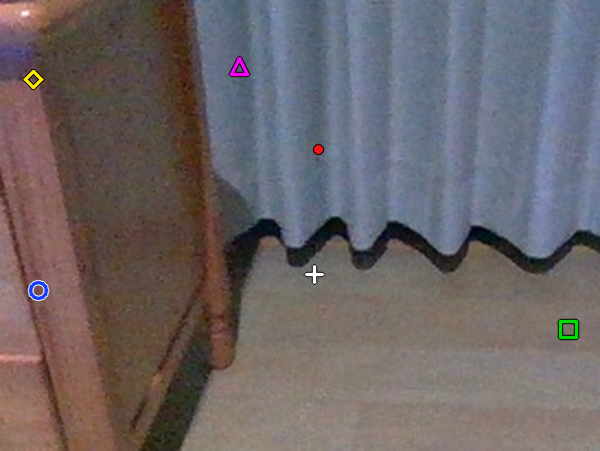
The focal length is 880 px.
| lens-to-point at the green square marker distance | 1.094m |
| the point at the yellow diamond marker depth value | 0.558m |
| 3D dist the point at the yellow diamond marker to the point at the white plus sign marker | 0.752m |
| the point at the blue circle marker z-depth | 0.621m |
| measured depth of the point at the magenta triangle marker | 1.149m |
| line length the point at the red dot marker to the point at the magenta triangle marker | 0.146m |
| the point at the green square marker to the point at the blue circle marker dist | 0.712m |
